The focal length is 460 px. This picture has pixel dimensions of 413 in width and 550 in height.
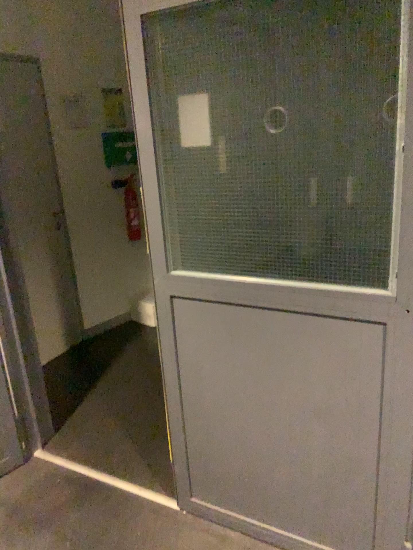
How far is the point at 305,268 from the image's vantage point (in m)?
1.36

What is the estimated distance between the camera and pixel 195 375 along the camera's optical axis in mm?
1649

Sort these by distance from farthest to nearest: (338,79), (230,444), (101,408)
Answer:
(101,408)
(230,444)
(338,79)

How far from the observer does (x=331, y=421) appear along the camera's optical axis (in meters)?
1.44

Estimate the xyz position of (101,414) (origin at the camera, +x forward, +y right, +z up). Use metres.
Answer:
(2.63, -0.60, -0.84)

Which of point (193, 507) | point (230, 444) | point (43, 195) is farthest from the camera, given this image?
point (43, 195)

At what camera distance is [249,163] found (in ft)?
4.40

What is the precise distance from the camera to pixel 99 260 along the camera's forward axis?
144 inches

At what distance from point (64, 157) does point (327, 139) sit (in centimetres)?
248

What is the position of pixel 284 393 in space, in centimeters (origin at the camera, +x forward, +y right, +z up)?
(149, 25, -40)

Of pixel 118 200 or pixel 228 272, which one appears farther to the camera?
pixel 118 200

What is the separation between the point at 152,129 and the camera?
1.45m

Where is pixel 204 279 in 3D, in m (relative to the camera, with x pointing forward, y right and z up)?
(1.51, 0.00, -0.03)

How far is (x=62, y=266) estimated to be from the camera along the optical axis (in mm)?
3381

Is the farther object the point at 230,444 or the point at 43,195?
the point at 43,195

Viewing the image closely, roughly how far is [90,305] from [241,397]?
7.57ft

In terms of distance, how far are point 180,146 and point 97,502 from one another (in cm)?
155

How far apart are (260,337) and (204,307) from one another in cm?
21

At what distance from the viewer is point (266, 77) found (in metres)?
1.25

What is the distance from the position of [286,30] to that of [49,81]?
2371 mm

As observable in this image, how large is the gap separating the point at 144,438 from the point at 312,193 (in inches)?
65.9

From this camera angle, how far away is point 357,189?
4.01 feet
